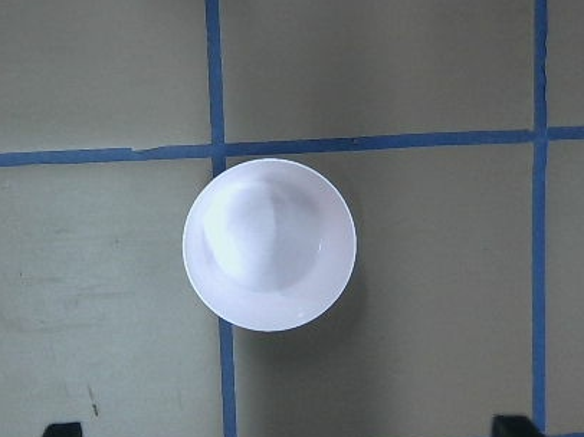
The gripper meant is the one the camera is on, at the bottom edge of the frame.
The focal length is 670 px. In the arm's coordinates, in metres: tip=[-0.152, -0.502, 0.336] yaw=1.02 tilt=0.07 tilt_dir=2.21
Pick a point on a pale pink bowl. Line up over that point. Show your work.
Pale pink bowl: at (269, 245)
Spot straight below the gripper: (239, 250)
Offset right in the image: about 0.023 m
Offset up in the image: about 0.003 m
Image right, in the arm's axes = (cos(yaw), sin(yaw)) = (cos(1.02), sin(1.02)) = (0.523, 0.852)
Image up, in the arm's axes = (-sin(yaw), cos(yaw)) = (-0.852, 0.523)
Move = offset right * image right + offset up * image up = 0.023 * (0.523, 0.852) + 0.003 * (-0.852, 0.523) = (0.009, 0.021) m
Target = tip + move = (-0.152, -0.502) + (0.009, 0.021) = (-0.143, -0.481) m
Distance to move = sqrt(0.009^2 + 0.021^2) = 0.023 m
Lined up before moving (within 0.02 m)? 0.023 >= 0.02, so no
